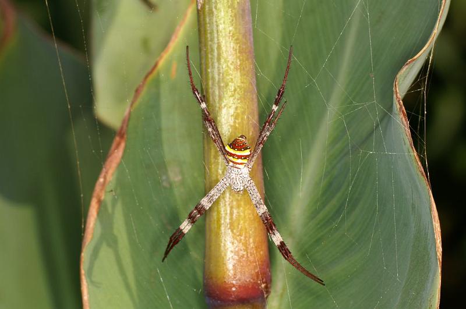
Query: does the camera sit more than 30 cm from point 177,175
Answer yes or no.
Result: no
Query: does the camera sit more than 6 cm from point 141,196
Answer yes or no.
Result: yes
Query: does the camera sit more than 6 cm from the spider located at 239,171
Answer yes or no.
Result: yes
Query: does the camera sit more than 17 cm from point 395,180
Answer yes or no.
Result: no
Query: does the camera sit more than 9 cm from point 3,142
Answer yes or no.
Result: yes
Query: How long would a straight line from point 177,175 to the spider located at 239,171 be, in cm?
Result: 1.4 cm or so.
